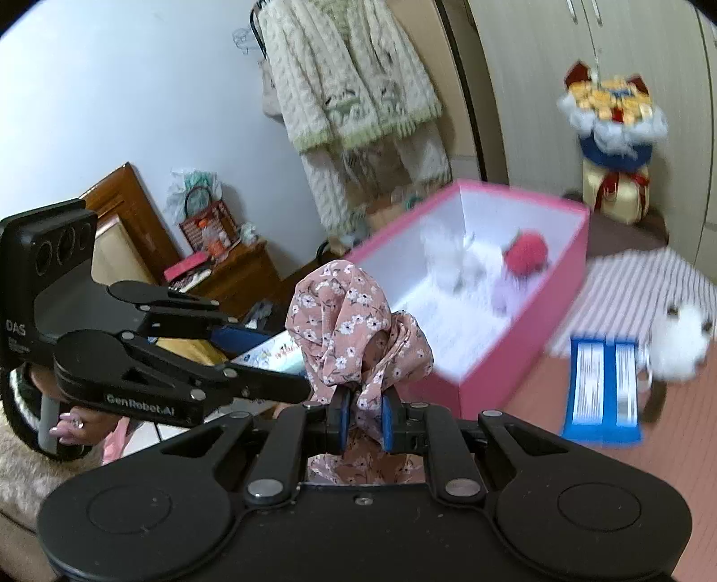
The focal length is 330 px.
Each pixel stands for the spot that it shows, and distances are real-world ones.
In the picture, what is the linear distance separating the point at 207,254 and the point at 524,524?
4.408 ft

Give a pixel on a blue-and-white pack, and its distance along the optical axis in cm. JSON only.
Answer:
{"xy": [602, 394], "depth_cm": 25.0}

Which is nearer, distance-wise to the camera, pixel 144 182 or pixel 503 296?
pixel 503 296

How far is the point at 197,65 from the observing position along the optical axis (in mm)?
1031

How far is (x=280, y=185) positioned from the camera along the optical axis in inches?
60.86

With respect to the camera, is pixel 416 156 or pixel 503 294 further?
pixel 416 156

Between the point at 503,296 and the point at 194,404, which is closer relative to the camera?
the point at 194,404

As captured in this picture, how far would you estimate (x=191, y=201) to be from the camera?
122.6 cm

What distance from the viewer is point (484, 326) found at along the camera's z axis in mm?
386

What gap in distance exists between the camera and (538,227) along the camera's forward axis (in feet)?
1.281

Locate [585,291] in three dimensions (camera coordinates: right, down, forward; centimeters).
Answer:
(29.4, -3.3, 36.9)

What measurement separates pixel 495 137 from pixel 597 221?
2.646ft

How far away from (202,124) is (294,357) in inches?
58.66

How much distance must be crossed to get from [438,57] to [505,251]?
104.4 cm

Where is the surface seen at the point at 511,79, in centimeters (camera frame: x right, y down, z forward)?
(45.3, -72.4, 75.0)

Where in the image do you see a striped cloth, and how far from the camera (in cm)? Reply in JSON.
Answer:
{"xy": [628, 286], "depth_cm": 34.0}

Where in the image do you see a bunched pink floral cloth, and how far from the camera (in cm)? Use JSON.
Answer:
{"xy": [353, 326], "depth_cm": 12.3}

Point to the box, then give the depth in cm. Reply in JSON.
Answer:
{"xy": [524, 336], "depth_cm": 26.8}

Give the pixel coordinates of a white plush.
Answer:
[681,340]

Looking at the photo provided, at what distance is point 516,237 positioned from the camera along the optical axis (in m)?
0.369

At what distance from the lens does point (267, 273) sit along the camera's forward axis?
4.290 feet

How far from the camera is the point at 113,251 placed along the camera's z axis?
106.6 centimetres
